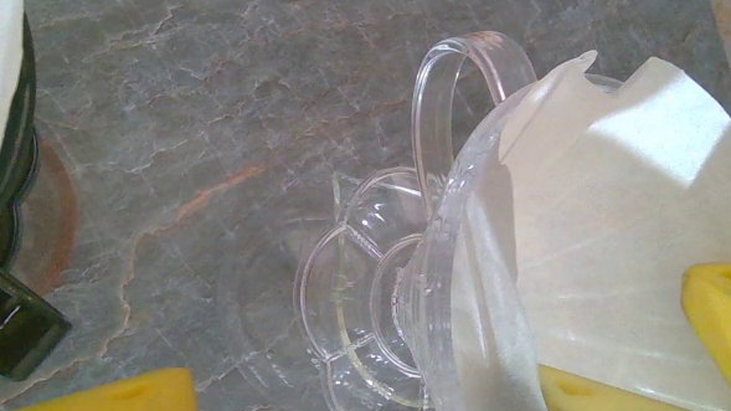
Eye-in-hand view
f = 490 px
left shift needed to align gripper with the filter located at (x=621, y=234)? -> No
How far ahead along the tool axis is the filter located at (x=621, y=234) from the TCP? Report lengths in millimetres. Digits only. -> 48
